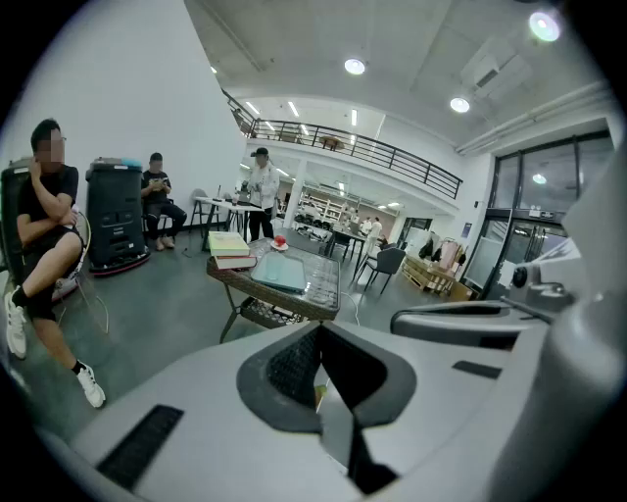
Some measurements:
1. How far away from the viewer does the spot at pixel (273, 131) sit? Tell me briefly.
The spot at pixel (273, 131) sits 4.26 metres from the camera.
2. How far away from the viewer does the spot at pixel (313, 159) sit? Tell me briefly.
The spot at pixel (313, 159) sits 4.20 metres from the camera.
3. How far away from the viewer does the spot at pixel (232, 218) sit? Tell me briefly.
The spot at pixel (232, 218) sits 3.28 metres from the camera.
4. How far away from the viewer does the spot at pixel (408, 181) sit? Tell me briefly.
The spot at pixel (408, 181) sits 3.77 metres from the camera.
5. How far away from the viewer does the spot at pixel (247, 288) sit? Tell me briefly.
The spot at pixel (247, 288) sits 0.55 metres from the camera.
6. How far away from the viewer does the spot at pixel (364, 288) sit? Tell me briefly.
The spot at pixel (364, 288) sits 2.39 metres from the camera.
